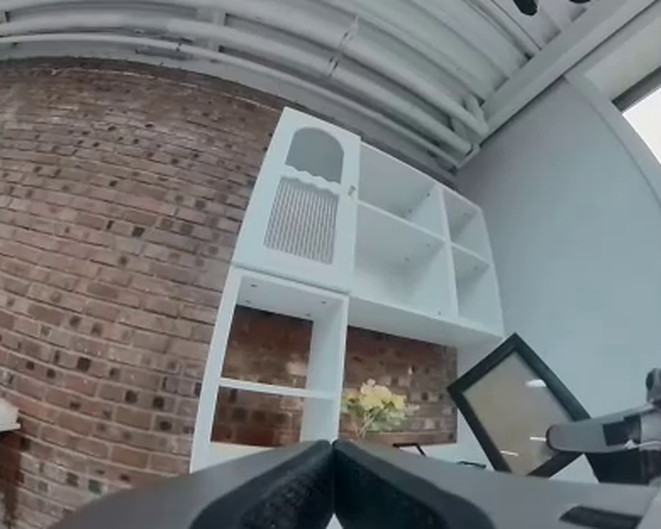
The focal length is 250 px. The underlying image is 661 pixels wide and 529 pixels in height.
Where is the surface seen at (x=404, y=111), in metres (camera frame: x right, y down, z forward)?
(0.410, -0.886, 1.366)

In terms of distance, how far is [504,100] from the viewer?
4.643ft

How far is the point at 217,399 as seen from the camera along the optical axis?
656 mm

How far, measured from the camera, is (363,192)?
1.126 metres

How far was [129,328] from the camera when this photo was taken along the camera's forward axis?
642mm

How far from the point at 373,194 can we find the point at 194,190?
74.1cm

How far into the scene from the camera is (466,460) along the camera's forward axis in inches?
29.56

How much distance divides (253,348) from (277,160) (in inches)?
22.67

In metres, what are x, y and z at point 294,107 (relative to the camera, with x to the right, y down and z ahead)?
(-0.208, -0.920, 1.413)

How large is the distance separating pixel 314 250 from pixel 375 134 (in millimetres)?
1303

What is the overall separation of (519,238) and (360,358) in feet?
3.628

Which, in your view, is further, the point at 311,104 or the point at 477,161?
the point at 477,161

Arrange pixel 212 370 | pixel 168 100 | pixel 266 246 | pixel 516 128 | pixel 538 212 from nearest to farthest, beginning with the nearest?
pixel 212 370, pixel 266 246, pixel 168 100, pixel 538 212, pixel 516 128

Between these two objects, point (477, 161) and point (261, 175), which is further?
point (477, 161)

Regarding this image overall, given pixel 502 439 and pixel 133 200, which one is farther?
pixel 133 200

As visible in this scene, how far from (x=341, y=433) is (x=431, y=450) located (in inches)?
14.57

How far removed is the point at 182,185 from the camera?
914mm

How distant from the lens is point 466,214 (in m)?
1.174

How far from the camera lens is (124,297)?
671 millimetres

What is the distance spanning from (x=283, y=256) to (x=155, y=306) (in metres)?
0.472

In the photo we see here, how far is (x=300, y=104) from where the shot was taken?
4.777ft

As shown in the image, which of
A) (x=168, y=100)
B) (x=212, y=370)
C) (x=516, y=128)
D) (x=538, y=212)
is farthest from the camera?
(x=516, y=128)

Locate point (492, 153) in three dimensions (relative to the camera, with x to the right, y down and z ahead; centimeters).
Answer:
(111.2, -81.2, 159.4)
